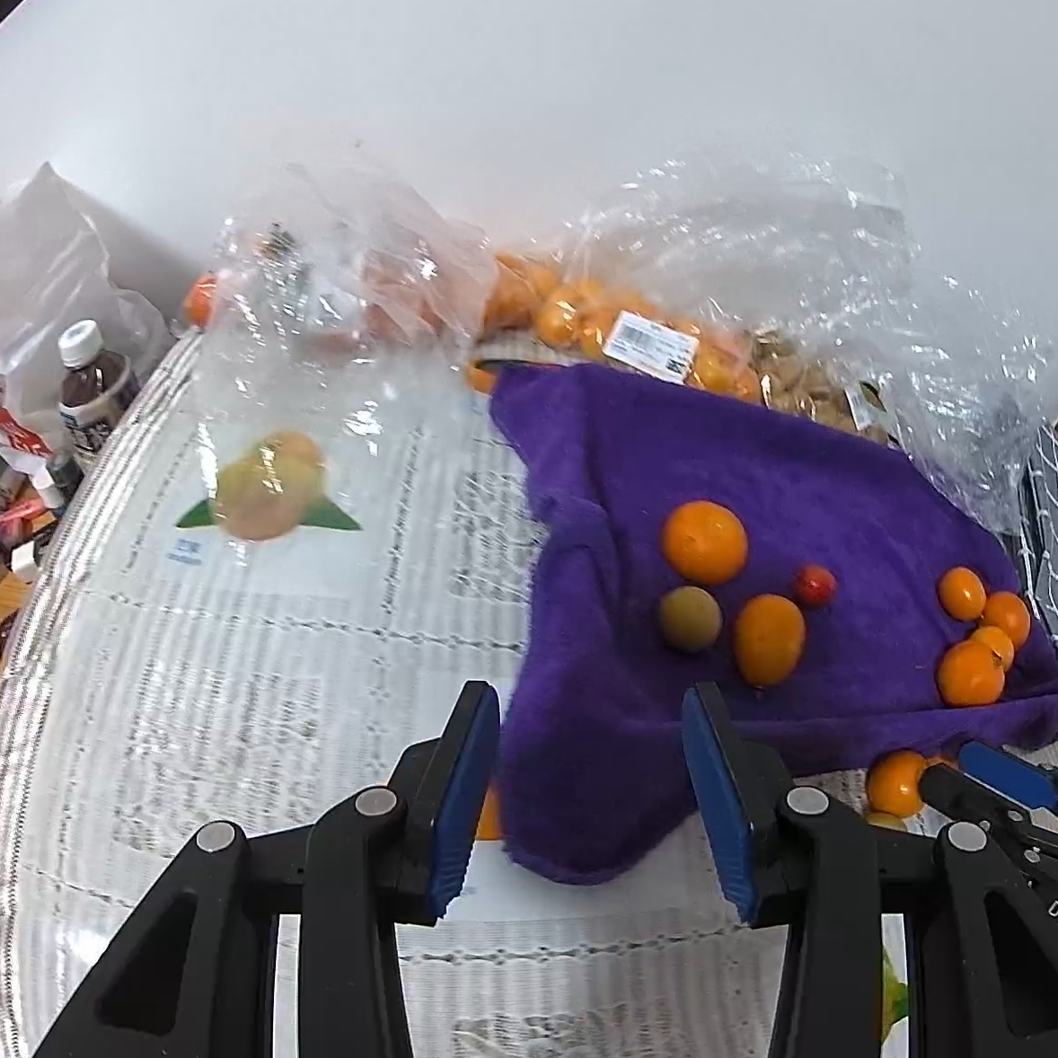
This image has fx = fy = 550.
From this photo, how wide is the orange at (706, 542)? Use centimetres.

4.2 cm

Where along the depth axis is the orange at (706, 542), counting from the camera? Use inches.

9.6 in

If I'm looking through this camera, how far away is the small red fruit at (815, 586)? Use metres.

0.263 m

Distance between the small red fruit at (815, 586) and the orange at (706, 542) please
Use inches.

2.7 in

